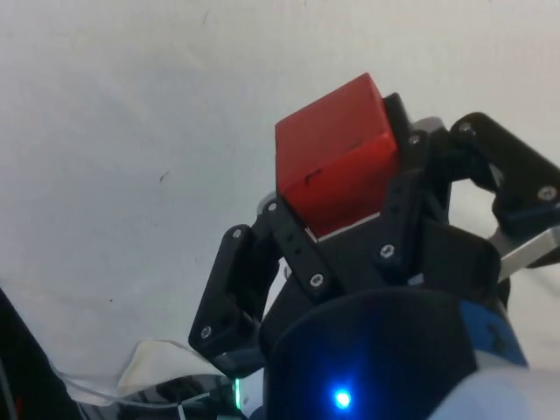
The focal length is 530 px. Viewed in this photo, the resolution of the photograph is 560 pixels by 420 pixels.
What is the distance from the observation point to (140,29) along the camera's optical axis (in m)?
0.444

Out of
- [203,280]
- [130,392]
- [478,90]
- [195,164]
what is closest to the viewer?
[478,90]

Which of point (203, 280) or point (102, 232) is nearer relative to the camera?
point (102, 232)

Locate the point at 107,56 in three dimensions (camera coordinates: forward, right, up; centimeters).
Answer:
(45.9, -14.9, 14.0)

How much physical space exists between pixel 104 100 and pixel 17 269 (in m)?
0.268

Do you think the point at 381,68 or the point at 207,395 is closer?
the point at 381,68

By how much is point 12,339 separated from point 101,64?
1.584 ft

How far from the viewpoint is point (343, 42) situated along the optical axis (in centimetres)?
45.9

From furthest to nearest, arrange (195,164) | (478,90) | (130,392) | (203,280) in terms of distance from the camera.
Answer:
(130,392) > (203,280) > (195,164) > (478,90)

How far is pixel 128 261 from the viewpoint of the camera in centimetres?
63.0

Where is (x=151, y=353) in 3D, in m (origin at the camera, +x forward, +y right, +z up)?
(0.746, -0.181, -0.188)

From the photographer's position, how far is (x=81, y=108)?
1.612 feet

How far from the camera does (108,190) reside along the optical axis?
557 millimetres

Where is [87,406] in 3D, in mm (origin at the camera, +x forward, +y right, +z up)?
(858, -310, -299)

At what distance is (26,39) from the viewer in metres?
0.446

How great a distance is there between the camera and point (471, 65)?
0.479 metres

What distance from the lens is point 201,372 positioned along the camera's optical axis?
0.766 metres

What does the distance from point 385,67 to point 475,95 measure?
9.3 centimetres

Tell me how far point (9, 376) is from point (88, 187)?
0.618 m

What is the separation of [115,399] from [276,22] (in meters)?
0.607

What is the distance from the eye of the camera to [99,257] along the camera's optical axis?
0.625 meters

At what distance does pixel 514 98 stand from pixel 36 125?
0.448m

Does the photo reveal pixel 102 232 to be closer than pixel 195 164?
No
